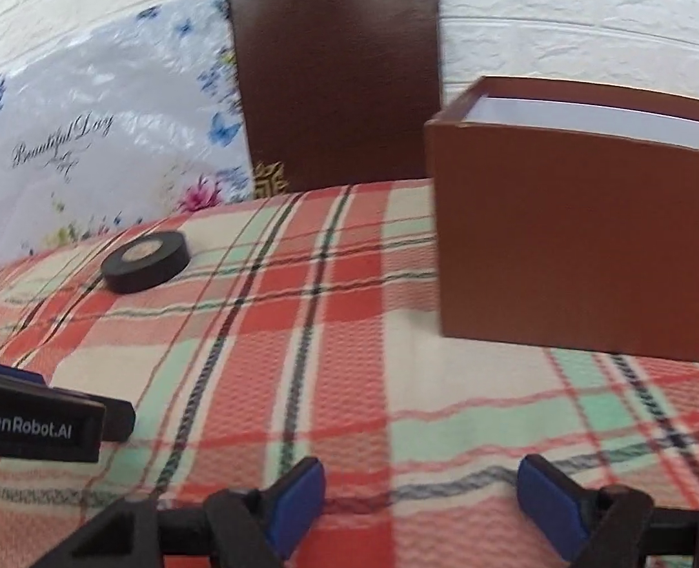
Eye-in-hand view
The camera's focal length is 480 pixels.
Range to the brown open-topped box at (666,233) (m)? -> 0.156 m.
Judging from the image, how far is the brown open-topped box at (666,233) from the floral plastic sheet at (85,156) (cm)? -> 55.3 cm.
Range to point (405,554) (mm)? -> 122 mm.
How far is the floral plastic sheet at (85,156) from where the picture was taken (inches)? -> 19.0 in.
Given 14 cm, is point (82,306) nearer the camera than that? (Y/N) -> N.
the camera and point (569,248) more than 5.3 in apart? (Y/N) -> Y.
